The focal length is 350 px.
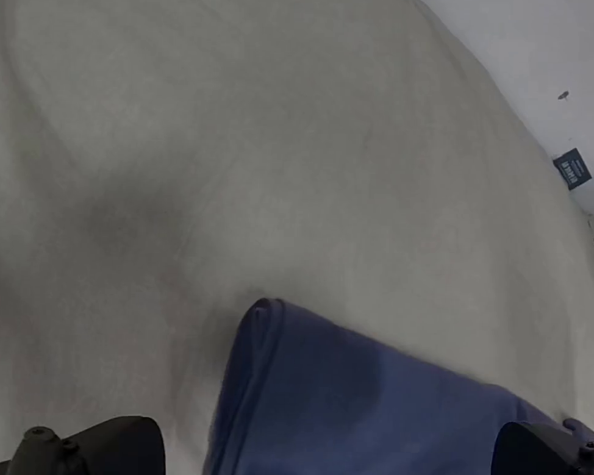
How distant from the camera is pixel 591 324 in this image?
1.816 feet

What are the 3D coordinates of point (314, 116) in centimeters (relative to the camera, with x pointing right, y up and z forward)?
(1.1, 8.9, 24.4)

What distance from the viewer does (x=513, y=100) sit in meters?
0.963

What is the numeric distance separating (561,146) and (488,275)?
109.9 cm

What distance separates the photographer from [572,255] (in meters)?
0.631

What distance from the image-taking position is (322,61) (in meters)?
0.283

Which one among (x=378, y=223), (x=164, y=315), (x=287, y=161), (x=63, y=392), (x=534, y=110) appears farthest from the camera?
(x=534, y=110)

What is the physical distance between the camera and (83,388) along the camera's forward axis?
105mm

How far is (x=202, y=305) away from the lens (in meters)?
0.146

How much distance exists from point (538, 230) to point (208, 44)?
22.06 inches

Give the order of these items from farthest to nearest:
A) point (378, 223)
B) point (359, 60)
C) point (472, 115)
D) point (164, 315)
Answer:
point (472, 115) > point (359, 60) > point (378, 223) > point (164, 315)

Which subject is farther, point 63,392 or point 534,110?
point 534,110

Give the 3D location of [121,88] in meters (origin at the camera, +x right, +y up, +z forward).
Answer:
(-0.095, 0.080, 0.162)

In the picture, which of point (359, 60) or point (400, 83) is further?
point (400, 83)

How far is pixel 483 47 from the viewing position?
34.39 inches

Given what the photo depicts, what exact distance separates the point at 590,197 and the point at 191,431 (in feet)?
5.280

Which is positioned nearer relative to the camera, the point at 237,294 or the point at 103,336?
the point at 103,336

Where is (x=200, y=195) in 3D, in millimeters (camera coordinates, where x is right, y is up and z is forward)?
(-48, 21, 167)

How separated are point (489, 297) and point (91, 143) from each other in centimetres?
33.8

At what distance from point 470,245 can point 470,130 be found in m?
0.238

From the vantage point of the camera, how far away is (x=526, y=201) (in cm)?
51.1

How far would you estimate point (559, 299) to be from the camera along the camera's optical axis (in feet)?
1.490

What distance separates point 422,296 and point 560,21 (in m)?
1.087
